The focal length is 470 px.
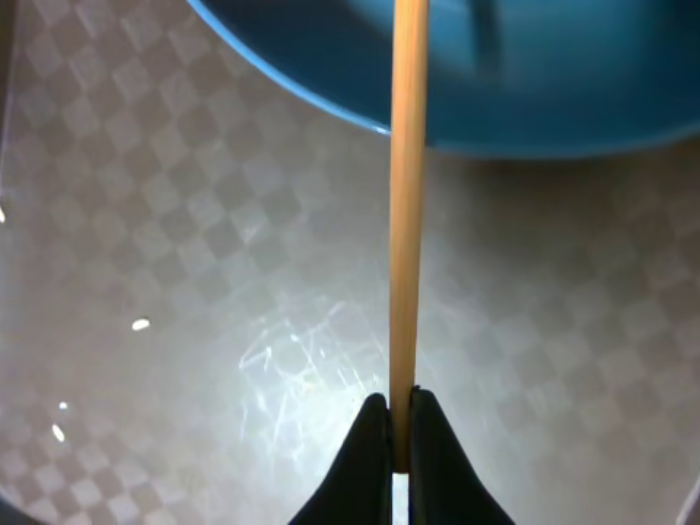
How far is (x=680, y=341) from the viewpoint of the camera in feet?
0.460

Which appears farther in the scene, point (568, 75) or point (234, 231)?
point (234, 231)

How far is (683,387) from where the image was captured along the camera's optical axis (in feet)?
0.466

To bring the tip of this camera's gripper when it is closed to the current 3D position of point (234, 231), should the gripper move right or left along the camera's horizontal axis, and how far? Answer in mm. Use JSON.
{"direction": "left", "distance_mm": 48}

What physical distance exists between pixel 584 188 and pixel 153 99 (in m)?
0.146

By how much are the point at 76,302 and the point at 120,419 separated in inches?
1.93

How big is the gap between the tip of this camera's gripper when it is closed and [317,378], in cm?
8.0

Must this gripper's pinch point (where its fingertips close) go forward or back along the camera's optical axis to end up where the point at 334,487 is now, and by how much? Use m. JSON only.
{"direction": "back", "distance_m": 0.030}

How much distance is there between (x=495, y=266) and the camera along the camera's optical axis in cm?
15.0

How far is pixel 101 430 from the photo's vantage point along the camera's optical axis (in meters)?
0.198

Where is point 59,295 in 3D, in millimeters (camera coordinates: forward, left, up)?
(191, 111, -13)

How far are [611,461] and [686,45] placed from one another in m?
0.129

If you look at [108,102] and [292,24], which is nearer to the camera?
[292,24]

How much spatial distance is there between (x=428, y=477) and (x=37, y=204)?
0.183 metres

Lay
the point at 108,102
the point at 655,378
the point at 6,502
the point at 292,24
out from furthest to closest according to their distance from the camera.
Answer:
1. the point at 6,502
2. the point at 108,102
3. the point at 655,378
4. the point at 292,24

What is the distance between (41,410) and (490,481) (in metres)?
0.180

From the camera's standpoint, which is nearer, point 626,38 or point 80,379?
point 626,38

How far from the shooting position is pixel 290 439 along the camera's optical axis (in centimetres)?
17.9

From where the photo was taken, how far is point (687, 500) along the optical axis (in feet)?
0.485

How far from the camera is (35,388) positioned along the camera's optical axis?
0.202 meters

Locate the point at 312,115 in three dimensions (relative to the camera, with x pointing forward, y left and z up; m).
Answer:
(0.156, 0.012, 0.048)

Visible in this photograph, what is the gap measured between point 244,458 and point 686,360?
0.523ft

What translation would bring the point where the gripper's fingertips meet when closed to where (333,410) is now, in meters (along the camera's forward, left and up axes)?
(0.078, 0.014, -0.019)

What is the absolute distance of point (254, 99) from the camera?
16.0 cm

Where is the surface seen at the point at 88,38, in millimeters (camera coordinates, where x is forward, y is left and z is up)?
(170, 90, 77)

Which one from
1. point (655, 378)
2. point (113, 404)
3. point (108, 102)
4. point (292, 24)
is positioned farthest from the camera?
point (113, 404)

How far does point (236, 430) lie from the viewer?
0.601ft
